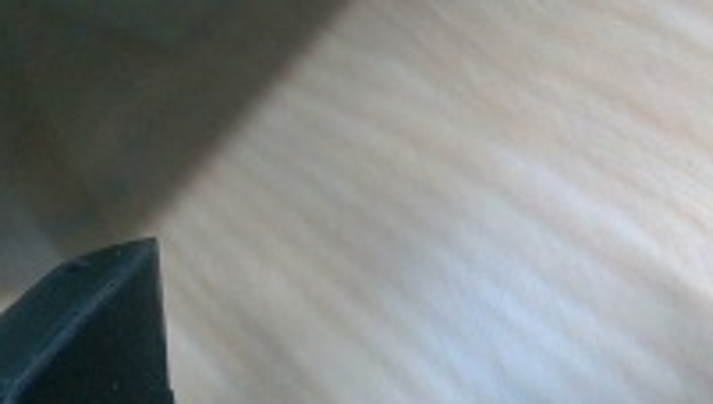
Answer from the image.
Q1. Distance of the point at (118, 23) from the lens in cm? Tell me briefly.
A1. I'd estimate 19.4 cm.

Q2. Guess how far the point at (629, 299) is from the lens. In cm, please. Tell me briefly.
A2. The point at (629, 299) sits about 13.8 cm away.

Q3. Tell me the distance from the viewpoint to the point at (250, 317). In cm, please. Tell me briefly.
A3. Estimated at 14.1 cm.

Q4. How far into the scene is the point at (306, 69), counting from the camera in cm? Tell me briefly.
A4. It's about 18.1 cm away.

